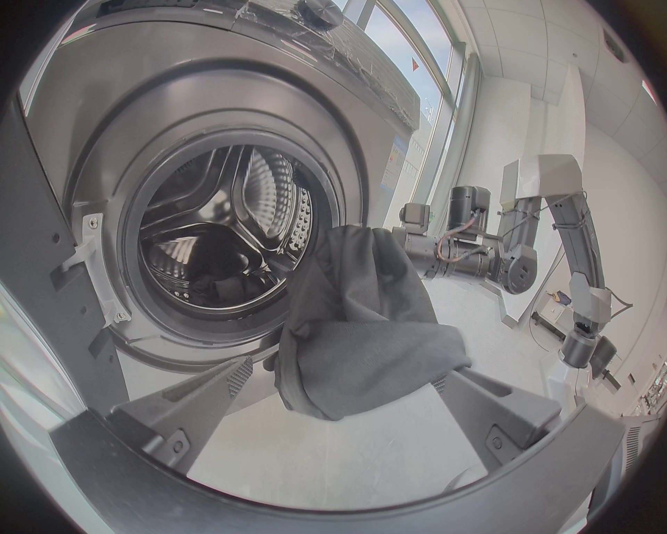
Question: Looking at this photo, what's the depth of the surface at (443, 255)?
Answer: Maybe 20.1 cm.

Question: What's the range from the camera to the surface at (209, 347)?
Answer: It's 24.6 cm away.

Question: Which is the far one, the surface at (354, 217) or the surface at (424, 418)?
Answer: The more distant is the surface at (424, 418).

Question: What's the extra depth of the surface at (328, 196) beyond the surface at (306, 122)?
Answer: The surface at (328, 196) sits 7.8 cm further back.

Question: Let me know the depth of the surface at (483, 299).
Answer: The depth is 161.3 cm.

Question: Please estimate how far the surface at (483, 299) lies from the surface at (328, 196).
Answer: Approximately 218.6 cm.

